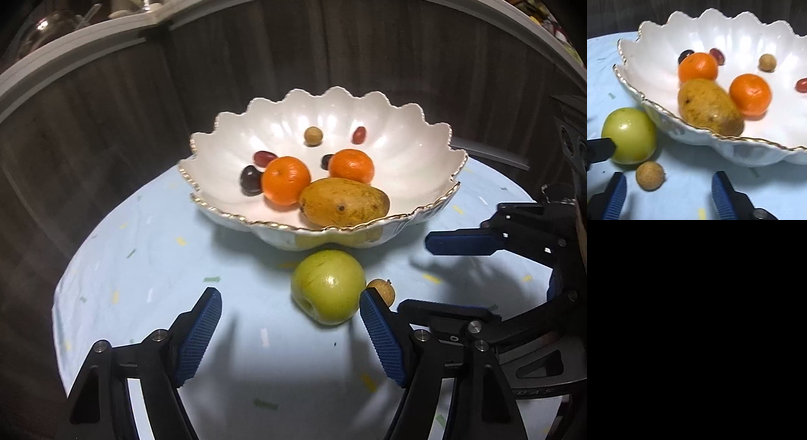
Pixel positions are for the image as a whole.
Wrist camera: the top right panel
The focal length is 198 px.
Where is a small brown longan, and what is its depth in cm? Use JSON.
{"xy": [650, 176], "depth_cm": 14.4}
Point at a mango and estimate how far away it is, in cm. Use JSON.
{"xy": [708, 106], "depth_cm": 15.7}
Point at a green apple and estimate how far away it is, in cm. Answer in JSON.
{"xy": [629, 135], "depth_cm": 14.6}
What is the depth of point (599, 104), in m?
0.235
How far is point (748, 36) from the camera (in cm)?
28.3
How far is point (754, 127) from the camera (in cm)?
18.4
